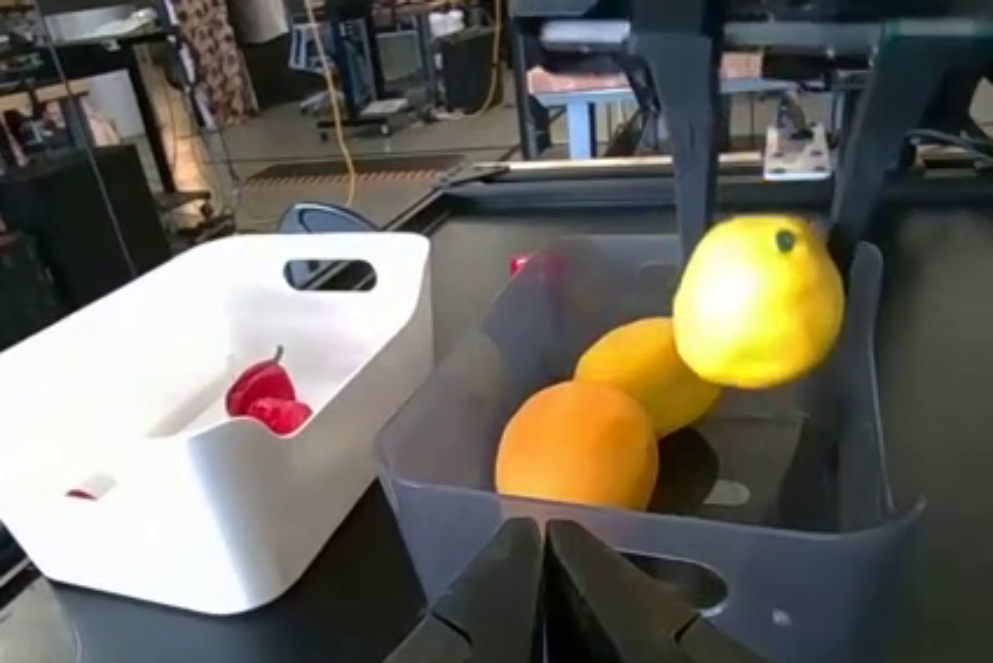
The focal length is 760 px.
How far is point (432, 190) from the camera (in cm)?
70.5
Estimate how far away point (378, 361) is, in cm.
32.2
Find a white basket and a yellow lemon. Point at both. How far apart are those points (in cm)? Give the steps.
White basket: pixel (90, 408), depth: about 34.8 cm
Yellow lemon: pixel (631, 361), depth: about 30.4 cm
Gap across the image: about 24.0 cm
Depth gap = 34.8 - 30.4 = 4.4 cm
Distance = sqrt(gap across the image^2 + depth gap^2) = sqrt(24.0^2 + 4.4^2) = 24.4 cm
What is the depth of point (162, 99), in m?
4.321
